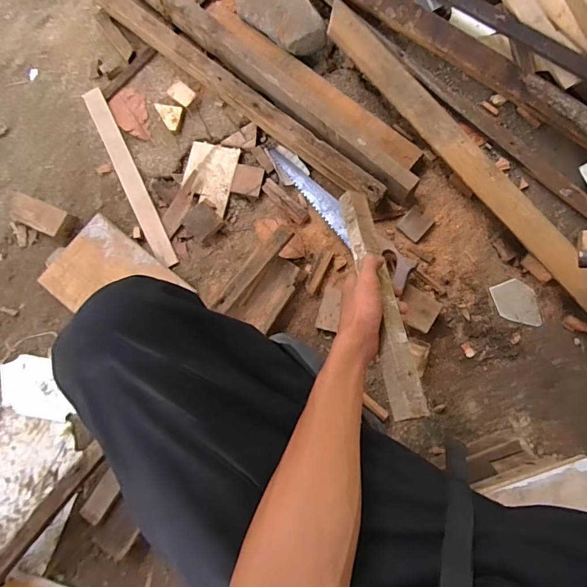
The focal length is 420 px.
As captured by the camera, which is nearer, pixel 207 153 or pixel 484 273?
pixel 484 273

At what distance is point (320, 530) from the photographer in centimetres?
32.8

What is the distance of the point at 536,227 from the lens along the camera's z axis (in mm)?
707

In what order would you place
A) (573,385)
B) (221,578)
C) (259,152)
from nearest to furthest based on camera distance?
(221,578) → (573,385) → (259,152)

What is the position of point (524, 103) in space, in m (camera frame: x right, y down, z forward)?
(0.457, -0.376, 0.724)

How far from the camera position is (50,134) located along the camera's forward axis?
943 millimetres

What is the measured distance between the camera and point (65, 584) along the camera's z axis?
0.841m

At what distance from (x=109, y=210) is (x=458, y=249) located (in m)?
0.711

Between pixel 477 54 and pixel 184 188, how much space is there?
2.153ft

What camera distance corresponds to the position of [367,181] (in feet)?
2.487

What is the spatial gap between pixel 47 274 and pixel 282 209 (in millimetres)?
473

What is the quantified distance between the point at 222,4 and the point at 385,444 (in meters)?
0.944

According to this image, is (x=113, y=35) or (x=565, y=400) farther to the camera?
(x=113, y=35)

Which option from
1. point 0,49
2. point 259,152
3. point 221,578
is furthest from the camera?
point 0,49

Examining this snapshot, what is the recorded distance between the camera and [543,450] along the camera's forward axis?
726 millimetres

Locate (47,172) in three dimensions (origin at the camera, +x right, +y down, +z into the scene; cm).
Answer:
(-51.2, -26.6, 93.6)

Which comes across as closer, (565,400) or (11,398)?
(565,400)

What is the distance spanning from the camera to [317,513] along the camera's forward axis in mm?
336

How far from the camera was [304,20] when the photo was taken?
2.620ft

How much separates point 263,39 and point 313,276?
52.1 cm

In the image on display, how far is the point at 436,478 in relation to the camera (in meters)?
0.413

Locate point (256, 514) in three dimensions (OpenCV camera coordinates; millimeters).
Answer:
(-24, 165, 352)

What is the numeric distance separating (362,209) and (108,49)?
75.9 centimetres
